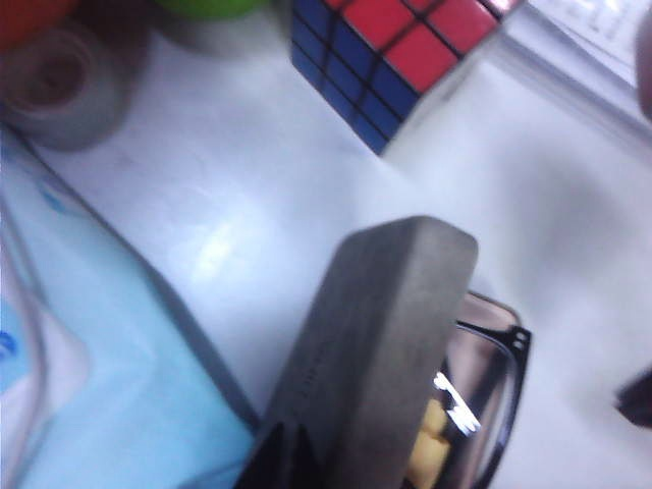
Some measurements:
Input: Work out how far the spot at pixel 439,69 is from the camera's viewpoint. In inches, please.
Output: Looks like 5.6 inches.
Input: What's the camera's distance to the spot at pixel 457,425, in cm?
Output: I'd say 15.4 centimetres.
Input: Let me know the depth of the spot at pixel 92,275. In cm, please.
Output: Roughly 14.4 centimetres from the viewpoint.
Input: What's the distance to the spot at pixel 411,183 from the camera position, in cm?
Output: Estimated at 19.7 centimetres.
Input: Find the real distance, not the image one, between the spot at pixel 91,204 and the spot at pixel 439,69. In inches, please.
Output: I get 5.4 inches.
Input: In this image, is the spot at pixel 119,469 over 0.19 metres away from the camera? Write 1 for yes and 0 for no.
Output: 0
